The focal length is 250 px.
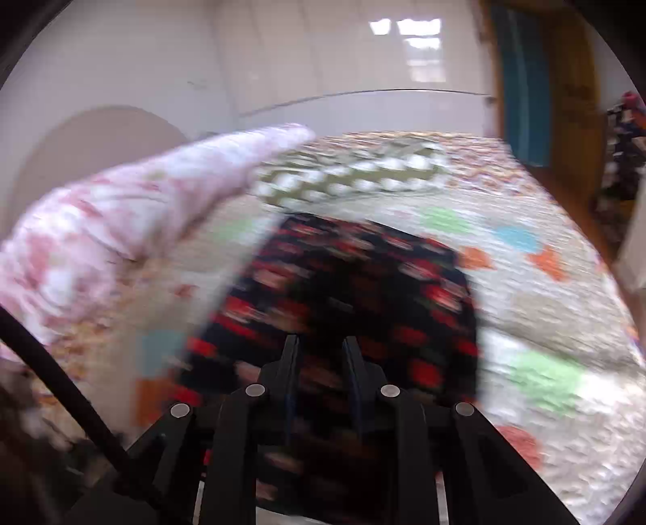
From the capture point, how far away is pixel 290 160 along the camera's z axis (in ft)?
1.66

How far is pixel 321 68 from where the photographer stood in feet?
4.82

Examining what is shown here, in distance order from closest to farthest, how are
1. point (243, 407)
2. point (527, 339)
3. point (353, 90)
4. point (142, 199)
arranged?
point (243, 407)
point (527, 339)
point (142, 199)
point (353, 90)

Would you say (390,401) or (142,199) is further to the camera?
(142,199)

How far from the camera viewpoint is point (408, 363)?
157 millimetres

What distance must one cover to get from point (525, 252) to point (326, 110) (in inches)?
74.12

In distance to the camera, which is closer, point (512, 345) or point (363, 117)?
point (512, 345)

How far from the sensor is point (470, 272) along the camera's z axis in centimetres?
31.6

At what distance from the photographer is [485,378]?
0.20 m

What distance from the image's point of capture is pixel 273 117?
1783 mm

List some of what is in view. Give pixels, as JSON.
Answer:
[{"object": "dark flowery cloth", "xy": [355, 283]}]

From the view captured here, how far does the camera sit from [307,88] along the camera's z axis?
5.246 ft

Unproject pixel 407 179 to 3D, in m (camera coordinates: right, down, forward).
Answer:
(0.171, -0.187, 0.439)

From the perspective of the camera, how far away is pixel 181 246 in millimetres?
535

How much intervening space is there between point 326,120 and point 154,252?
176.8cm

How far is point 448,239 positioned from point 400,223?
9.4 centimetres

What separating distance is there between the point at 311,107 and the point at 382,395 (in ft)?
7.00

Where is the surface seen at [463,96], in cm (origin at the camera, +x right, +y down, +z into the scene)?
(111.3, -138.8, 131.9)
